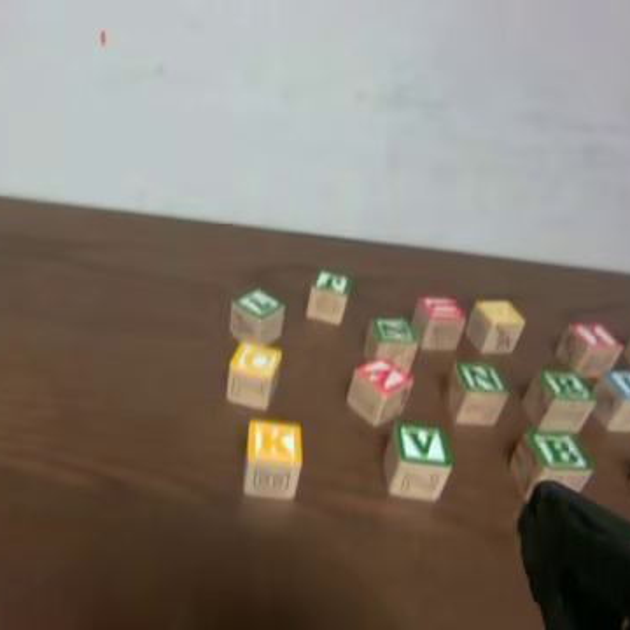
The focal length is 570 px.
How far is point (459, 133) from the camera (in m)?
0.536
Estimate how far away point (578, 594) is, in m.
0.077
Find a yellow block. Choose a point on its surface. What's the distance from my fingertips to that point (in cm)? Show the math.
Where the fingertips would meet: pixel (231, 516), depth ≈ 9.5 cm
Yellow block: pixel (273, 436), depth ≈ 32.4 cm
Ahead = object depth - fingertip depth = 32.4 - 9.5 = 22.9 cm
Right of the fingertips ≈ 2.2 cm
Down from the fingertips ≈ 3.5 cm
Straight-line distance = √(ahead² + right² + down²) = √(22.9² + 2.2² + 3.5²) = 23.3 cm
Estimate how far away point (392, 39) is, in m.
0.497
